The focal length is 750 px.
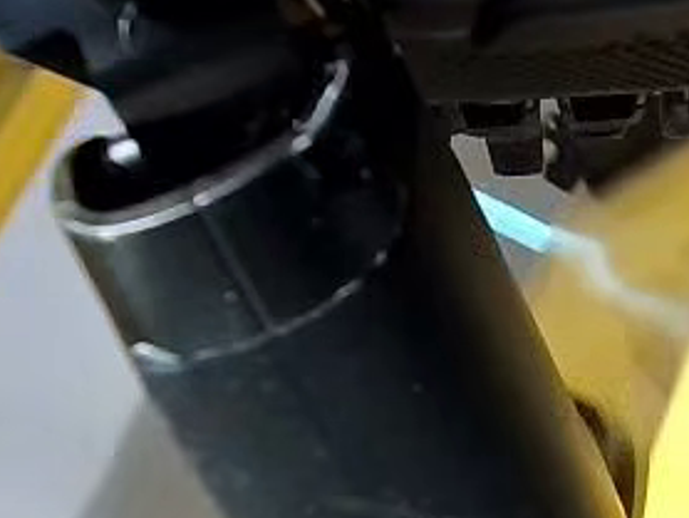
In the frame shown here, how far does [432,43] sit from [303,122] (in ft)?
0.053

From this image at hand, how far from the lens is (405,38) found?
0.221ft

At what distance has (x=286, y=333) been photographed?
64 mm

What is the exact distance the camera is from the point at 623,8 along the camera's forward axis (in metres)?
0.061

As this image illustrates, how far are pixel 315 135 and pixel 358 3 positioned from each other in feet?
0.037

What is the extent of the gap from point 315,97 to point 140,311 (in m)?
0.023

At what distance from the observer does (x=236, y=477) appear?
0.239ft

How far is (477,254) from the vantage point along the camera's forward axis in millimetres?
70

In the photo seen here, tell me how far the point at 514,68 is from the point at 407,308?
0.089 ft

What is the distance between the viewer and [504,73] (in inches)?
2.92

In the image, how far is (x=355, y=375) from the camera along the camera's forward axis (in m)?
0.065

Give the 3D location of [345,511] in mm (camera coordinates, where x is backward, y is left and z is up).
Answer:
(-70, 0, -23)

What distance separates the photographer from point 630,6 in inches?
2.40

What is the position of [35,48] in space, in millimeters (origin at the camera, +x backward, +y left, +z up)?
(-65, 23, 16)

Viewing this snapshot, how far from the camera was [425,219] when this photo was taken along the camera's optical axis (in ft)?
0.214

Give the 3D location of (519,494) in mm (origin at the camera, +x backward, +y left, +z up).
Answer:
(-70, -17, -23)
